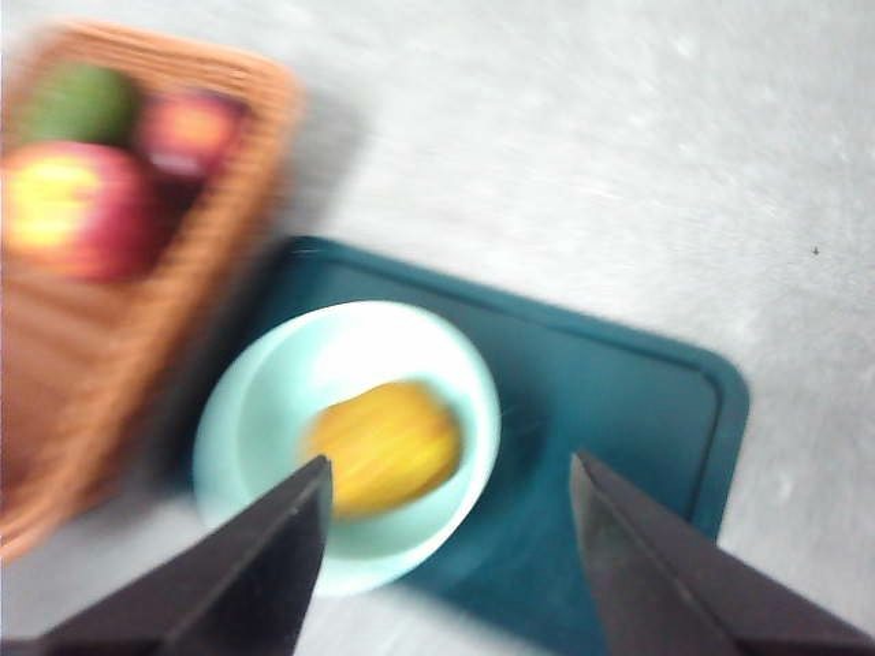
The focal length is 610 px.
Operator: Is the golden-brown oval fruit seen at column 383, row 446 to the right or left of the gripper in the image?
Robot: Left
Operator: The bowl seen at column 267, row 409: move left or right to align with the gripper?
Robot: Right
Operator: Would the fingertips end up beyond the bowl seen at column 267, row 409 if the gripper moved forward exactly 7 cm? Write 1 for yes and 0 for no.
Robot: 0
